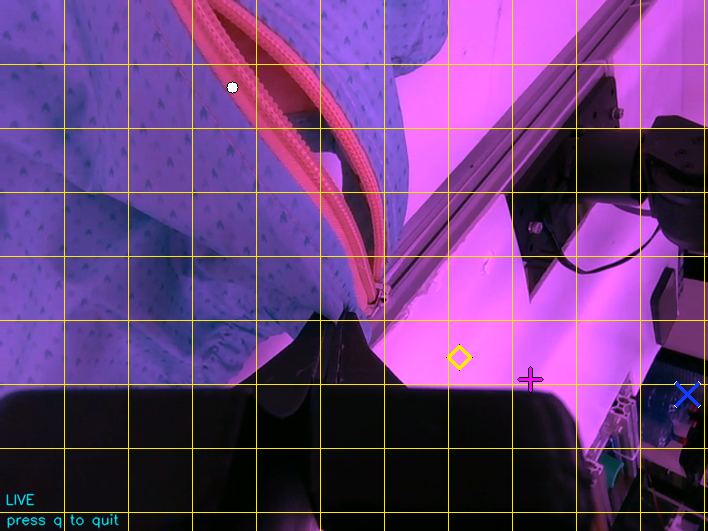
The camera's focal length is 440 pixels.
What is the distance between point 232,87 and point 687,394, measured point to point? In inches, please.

Approx. 177.4 inches.

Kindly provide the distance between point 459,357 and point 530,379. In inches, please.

Approx. 5.9 inches.

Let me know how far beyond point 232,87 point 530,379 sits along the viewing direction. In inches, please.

Approx. 13.7 inches.

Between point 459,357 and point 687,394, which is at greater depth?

Point 687,394.

